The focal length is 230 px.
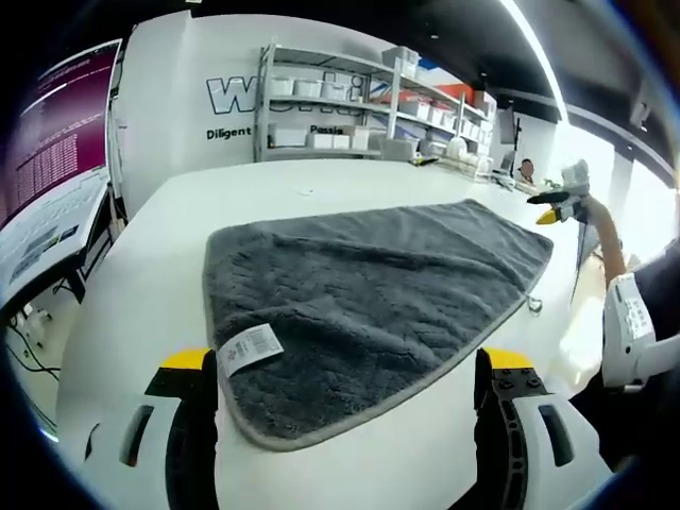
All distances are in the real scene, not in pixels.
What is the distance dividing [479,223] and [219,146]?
8.753 feet

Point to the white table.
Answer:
(160, 277)

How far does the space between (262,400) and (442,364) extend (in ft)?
0.466

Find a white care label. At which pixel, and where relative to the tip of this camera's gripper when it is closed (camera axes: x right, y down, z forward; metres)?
[250, 347], offset (-0.067, 0.019, 0.021)

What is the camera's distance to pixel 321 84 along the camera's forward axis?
1.978 meters

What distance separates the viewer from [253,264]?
0.830 feet

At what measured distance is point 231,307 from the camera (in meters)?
0.188

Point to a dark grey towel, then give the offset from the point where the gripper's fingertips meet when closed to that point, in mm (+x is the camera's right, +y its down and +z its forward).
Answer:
(373, 292), offset (32, -11, 102)

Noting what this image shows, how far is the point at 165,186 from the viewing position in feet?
2.046

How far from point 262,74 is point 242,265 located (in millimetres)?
2729

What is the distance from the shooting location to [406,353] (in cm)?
16.1

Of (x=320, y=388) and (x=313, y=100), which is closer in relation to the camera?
(x=320, y=388)

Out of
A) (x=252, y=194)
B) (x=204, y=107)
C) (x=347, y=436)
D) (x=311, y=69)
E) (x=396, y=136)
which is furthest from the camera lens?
(x=396, y=136)

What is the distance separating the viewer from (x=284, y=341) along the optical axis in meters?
0.159

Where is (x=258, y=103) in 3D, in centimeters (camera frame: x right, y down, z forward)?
(-98.7, -173.6, 203.9)

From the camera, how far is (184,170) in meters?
1.929

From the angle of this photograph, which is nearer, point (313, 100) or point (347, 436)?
point (347, 436)

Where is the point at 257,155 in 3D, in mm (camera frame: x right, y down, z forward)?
(-1005, -1141, 2304)

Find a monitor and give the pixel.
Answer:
(53, 182)

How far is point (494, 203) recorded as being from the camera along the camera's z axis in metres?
0.756

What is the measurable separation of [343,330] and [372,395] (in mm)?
58
